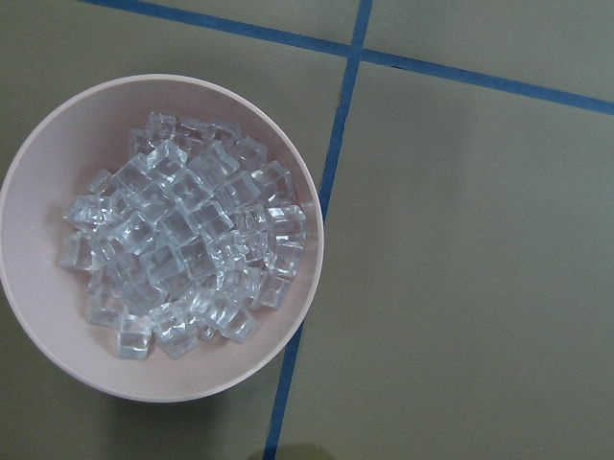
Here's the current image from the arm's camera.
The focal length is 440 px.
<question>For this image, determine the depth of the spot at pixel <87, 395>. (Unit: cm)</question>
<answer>37.1 cm</answer>
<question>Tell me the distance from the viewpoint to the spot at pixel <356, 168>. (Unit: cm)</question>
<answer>36.6 cm</answer>
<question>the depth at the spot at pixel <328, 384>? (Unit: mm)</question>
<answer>372 mm</answer>
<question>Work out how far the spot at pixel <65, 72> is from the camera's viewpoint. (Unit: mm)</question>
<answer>362 mm</answer>
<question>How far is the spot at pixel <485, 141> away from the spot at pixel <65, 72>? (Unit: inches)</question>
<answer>13.8 in</answer>
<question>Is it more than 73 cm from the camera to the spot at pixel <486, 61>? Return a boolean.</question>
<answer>false</answer>
